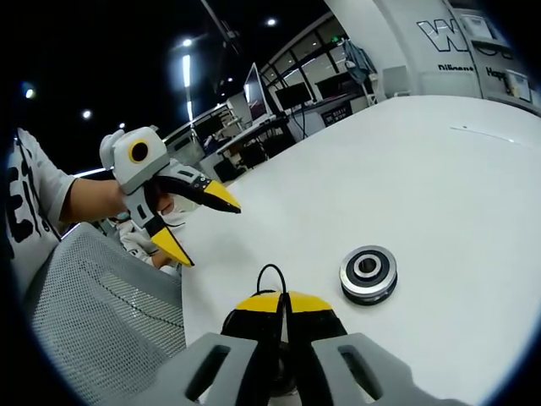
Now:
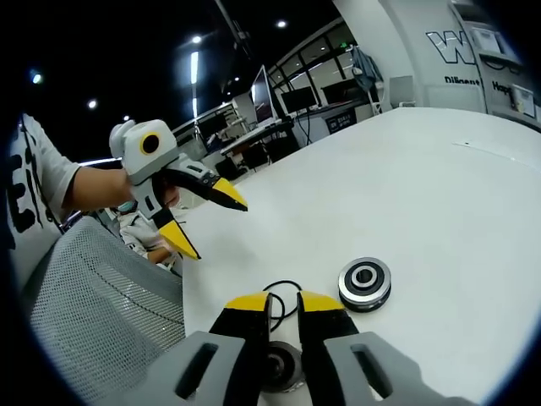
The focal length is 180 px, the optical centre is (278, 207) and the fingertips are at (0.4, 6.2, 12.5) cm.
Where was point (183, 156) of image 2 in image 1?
[173, 161]
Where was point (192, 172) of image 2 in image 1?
[183, 178]
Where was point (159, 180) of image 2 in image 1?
[151, 188]
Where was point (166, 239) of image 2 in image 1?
[160, 247]
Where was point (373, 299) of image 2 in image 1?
[378, 290]
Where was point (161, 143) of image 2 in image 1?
[150, 150]
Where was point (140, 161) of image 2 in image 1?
[131, 170]
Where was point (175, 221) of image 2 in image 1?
[167, 228]
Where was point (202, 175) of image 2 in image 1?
[193, 179]
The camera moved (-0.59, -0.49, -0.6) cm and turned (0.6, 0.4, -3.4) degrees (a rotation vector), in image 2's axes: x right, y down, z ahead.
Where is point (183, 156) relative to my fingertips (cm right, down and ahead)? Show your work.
Match in image 1: (173, 161)
Lens distortion: too large to triangulate
Depth by eye ~ 21.9 cm
Right of the camera ~ -13.4 cm
Down from the camera ~ -7.2 cm
From the fingertips = (right, down, depth) - fingertips = (-13.4, -7.2, 21.9) - (0.4, 6.2, 12.5) = (-13.8, -13.4, 9.4) cm
Is that point where the fingertips would close? no
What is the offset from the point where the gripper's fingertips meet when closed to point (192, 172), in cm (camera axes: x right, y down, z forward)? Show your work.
Match in image 1: (183, 178)
Lens distortion: too large to triangulate
Depth by eye ~ 20.3 cm
Right of the camera ~ -10.8 cm
Down from the camera ~ -4.3 cm
From the fingertips = (right, down, depth) - fingertips = (-10.8, -4.3, 20.3) - (0.4, 6.2, 12.5) = (-11.2, -10.5, 7.8) cm
Is that point where the fingertips would close? no
